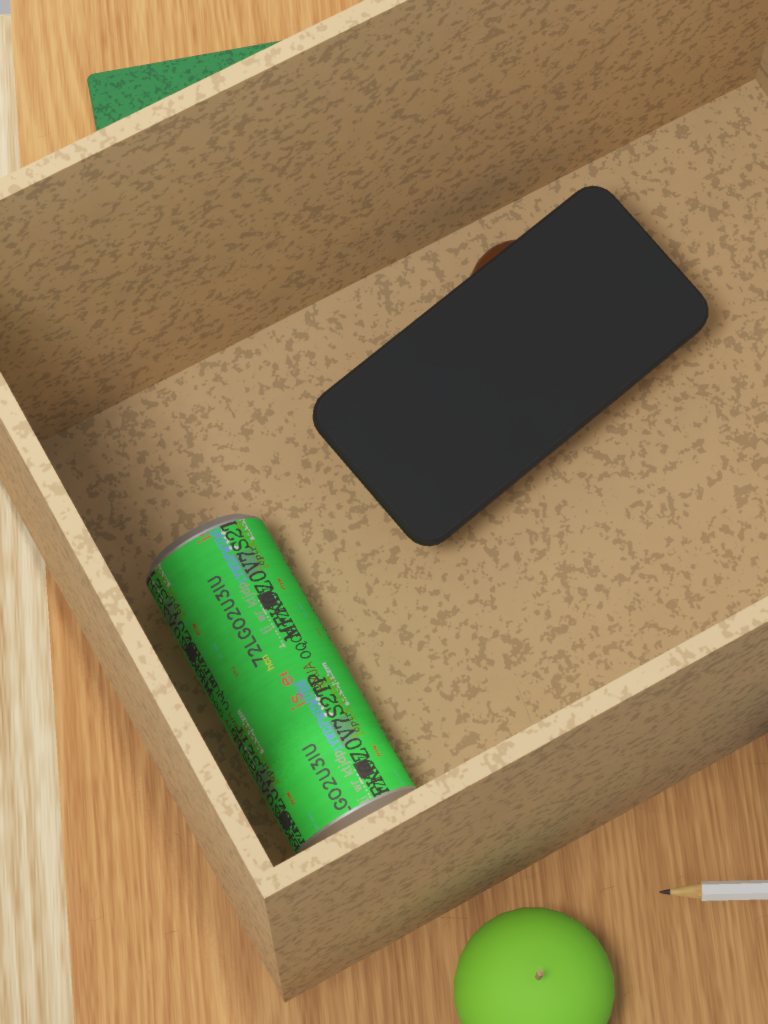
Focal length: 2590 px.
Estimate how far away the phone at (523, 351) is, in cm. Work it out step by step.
Real size ~ 15.8 cm
Endpoints: (363, 483), (656, 243)
Apparent size = sqrt((656 - 363)**2 + (483 - 243)**2) = 379 px
Depth = focal length * real size / apparent size = 2590 * 15.8 / 379 = 108.0 cm
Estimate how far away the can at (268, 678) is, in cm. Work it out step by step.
Real size ~ 5.2 cm
Endpoints: (215, 708), (332, 643)
Apparent size = sqrt((332 - 215)**2 + (708 - 643)**2) = 134 px
Depth = focal length * real size / apparent size = 2590 * 5.2 / 134 = 100.5 cm
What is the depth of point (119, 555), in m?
1.06
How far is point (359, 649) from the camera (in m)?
1.05
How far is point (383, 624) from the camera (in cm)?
105.5
